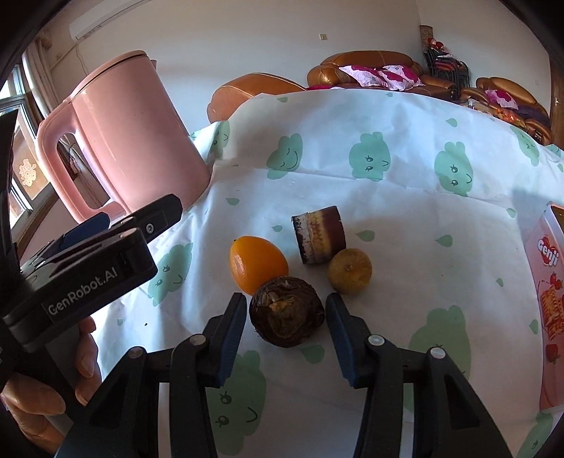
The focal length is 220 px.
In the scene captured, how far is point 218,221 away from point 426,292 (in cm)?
17.6

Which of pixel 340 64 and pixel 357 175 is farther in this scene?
pixel 340 64

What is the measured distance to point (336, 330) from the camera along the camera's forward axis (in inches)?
3.60

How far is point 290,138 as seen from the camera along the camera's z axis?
9.12 inches

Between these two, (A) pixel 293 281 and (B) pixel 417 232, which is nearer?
(A) pixel 293 281

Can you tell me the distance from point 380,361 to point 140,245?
3.70 inches

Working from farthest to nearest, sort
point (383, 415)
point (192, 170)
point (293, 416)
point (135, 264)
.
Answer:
point (192, 170)
point (293, 416)
point (135, 264)
point (383, 415)

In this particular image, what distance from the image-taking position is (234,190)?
0.721 feet

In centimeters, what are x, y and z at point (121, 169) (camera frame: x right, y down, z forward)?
(-18.0, -8.0, 17.9)

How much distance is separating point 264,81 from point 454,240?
3.943 ft

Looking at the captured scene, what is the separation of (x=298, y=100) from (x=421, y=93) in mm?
2513

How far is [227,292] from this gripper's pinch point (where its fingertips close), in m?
0.04

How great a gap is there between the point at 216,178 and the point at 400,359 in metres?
0.25

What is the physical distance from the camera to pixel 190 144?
0.24 m

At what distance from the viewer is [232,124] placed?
0.858 ft

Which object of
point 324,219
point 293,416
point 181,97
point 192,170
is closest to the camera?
point 293,416

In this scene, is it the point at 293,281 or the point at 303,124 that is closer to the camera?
the point at 293,281

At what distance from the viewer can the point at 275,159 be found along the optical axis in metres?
0.24

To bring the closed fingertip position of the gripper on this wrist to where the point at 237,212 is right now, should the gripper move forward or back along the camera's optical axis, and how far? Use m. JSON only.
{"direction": "forward", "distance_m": 0.069}

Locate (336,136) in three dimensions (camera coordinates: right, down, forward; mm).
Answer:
(56, -115, 210)

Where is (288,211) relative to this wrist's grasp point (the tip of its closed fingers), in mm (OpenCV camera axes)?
(3, -63, 56)

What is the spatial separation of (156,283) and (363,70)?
8.010 feet

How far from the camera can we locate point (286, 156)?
0.24m

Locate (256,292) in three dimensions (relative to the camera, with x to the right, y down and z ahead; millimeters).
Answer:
(-15, 26, 111)

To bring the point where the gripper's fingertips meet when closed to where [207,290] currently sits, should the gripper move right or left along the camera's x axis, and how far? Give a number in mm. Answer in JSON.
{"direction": "left", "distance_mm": 57}

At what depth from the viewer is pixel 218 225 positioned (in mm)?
188

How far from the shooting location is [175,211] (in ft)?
0.39
